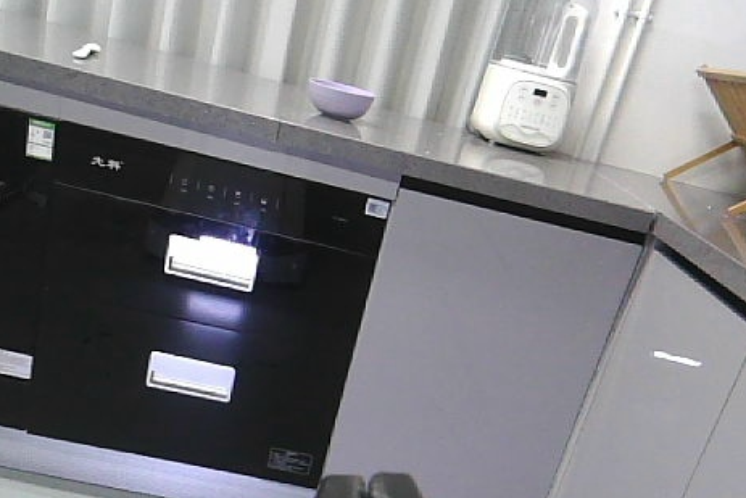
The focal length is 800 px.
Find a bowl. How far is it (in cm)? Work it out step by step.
Pixel: (340, 100)
Edges: (310, 93), (368, 108)
Apparent span = √((368 − 310)² + (108 − 93)²) = 60 px
True span ≈ 11.5 cm
Distance = focal length × true span / apparent span = 800 × 11.5 / 60 = 153.3 cm
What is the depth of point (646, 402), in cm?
129.4
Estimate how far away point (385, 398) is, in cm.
161.4
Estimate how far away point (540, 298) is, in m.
1.53
